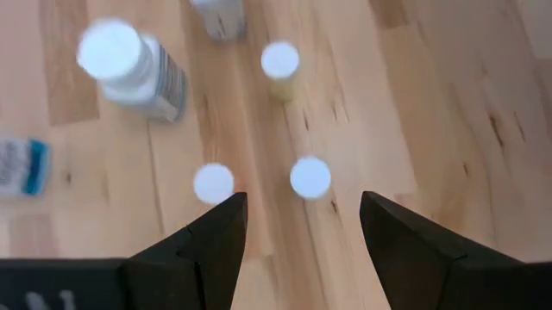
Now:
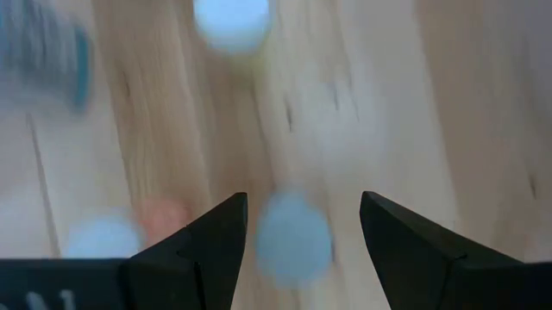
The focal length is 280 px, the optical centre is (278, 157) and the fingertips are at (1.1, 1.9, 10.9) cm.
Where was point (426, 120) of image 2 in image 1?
[394, 126]
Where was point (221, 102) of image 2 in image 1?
[264, 115]
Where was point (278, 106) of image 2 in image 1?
[299, 117]
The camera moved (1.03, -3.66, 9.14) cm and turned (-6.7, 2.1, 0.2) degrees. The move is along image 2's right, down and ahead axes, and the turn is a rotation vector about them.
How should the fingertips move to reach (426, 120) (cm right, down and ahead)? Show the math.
Same point in image 1: (394, 126)
Lens distortion: small
Corrected for the turn = (394, 126) rotated by (6.7, -2.1, -0.2) degrees = (384, 93)
Shift in x = 384 − 426 = -42 px
Pixels from centre = 384 − 278 = 106 px
Depth = (focal length × move right − pixels from centre × move ahead) / shift = (280 × 1.03 − 106 × 9.14) / (-42) = (288.4 − 968.84) / (-42) = -680.44 / (-42) = 16.2 cm
Right of the camera = (x − centre x) × depth / focal length = (426 − 278) × 16.2 / 280 = 8.6 cm
Down from the camera = (y − centre y) × depth / focal length = (120 − 157) × 16.2 / 280 = -2.1 cm
From the fingertips = (right, down, depth) − fingertips = (8.6, -2.1, 16.2) − (1.1, 1.9, 10.9) = (7.5, -4.0, 5.3) cm
Would the fingertips close on that exact spot? no
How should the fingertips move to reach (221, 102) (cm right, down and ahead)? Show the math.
Same point in image 1: (264, 115)
Lens distortion: small
Corrected for the turn = (264, 115) rotated by (6.7, -2.1, -0.2) degrees = (253, 81)
Shift in x = 253 − 221 = 32 px
Pixels from centre = 253 − 278 = -25 px
Depth = (focal length × move right − pixels from centre × move ahead) / shift = (280 × 1.03 − (-25) × 9.14) / 32 = (288.4 − (-228.5)) / 32 = 516.9 / 32 = 16.2 cm
Right of the camera = (x − centre x) × depth / focal length = (221 − 278) × 16.2 / 280 = -3.3 cm
Down from the camera = (y − centre y) × depth / focal length = (102 − 157) × 16.2 / 280 = -3.2 cm
From the fingertips = (right, down, depth) − fingertips = (-3.3, -3.2, 16.2) − (1.1, 1.9, 10.9) = (-4.4, -5.1, 5.3) cm
Would the fingertips close on that exact spot? no
